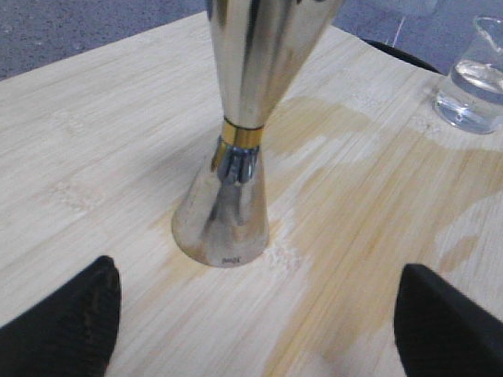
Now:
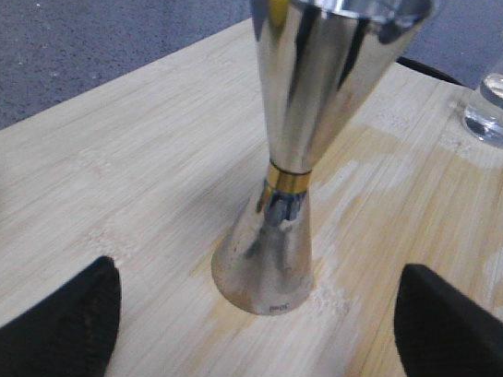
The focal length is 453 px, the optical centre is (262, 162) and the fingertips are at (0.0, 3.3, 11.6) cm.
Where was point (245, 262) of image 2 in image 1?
[199, 215]
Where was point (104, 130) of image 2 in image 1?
[80, 94]
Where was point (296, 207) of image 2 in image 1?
[250, 163]
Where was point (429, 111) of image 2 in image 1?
[403, 94]
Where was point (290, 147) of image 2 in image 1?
[241, 103]
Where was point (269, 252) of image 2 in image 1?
[223, 206]
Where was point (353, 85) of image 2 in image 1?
[294, 42]
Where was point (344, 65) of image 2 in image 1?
[286, 21]
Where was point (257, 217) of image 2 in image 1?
[211, 171]
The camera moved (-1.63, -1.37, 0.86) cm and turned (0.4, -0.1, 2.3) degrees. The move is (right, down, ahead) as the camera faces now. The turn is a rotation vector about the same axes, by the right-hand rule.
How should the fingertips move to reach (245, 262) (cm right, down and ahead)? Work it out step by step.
Match in image 1: (199, 215)
Lens distortion: small
Without the rotation = (199, 215) rotated by (-0.4, 0.1, -2.3) degrees = (202, 221)
Disparity in x = 202 - 245 = -43 px
Pixels from centre = 202 - 262 = -60 px
Depth = (focal length * move right - pixels from centre * move ahead) / disparity = (453 * (-1.63) - (-60) * 0.86) / (-43) = (-738.39 - (-51.6)) / (-43) = -686.79 / (-43) = 16.0 cm
Right of the camera = (x - centre x) * depth / focal length = (245 - 262) * 16.0 / 453 = -0.6 cm
Down from the camera = (y - centre y) * depth / focal length = (262 - 162) * 16.0 / 453 = 3.5 cm
From the fingertips = (right, down, depth) - fingertips = (-0.6, 3.5, 16.0) - (0.0, 3.3, 11.6) = (-0.6, 0.2, 4.4) cm
Would the fingertips close on that exact spot? no
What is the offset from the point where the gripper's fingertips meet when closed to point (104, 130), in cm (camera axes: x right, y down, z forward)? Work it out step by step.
Match in image 1: (80, 94)
Lens distortion: small
Without the rotation = (80, 94) rotated by (-0.4, 0.1, -2.3) degrees = (79, 105)
Disparity in x = 79 - 104 = -25 px
Pixels from centre = 79 - 262 = -183 px
Depth = (focal length * move right - pixels from centre * move ahead) / disparity = (453 * (-1.63) - (-183) * 0.86) / (-25) = (-738.39 - (-157.38)) / (-25) = -581.01 / (-25) = 23.2 cm
Right of the camera = (x - centre x) * depth / focal length = (104 - 262) * 23.2 / 453 = -8.1 cm
Down from the camera = (y - centre y) * depth / focal length = (130 - 162) * 23.2 / 453 = -1.6 cm
From the fingertips = (right, down, depth) - fingertips = (-8.1, -1.6, 23.2) - (0.0, 3.3, 11.6) = (-8.1, -4.9, 11.6) cm
Would the fingertips close on that exact spot? no
